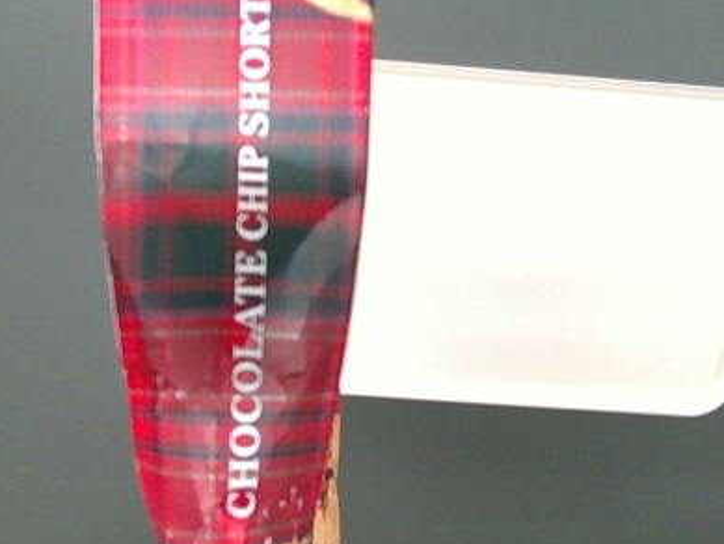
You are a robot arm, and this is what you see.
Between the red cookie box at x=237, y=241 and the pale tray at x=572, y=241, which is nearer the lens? the red cookie box
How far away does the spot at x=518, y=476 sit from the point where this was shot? 629 mm
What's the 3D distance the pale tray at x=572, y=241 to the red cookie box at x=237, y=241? 516 mm
